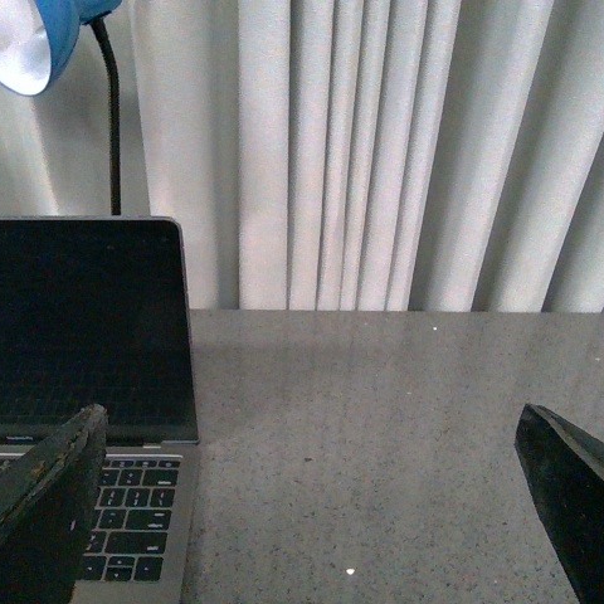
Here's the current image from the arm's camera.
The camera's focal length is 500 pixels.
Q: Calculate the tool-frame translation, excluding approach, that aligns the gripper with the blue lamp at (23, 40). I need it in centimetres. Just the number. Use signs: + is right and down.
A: (-18, -6)
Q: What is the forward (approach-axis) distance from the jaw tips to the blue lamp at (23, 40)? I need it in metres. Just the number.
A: 0.32
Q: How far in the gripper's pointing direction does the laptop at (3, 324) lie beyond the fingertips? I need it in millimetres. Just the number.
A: 227
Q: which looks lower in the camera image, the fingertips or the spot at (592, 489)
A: the spot at (592, 489)
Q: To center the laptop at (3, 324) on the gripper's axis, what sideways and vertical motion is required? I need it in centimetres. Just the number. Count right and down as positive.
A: (-20, 12)
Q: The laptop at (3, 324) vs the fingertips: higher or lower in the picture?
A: higher
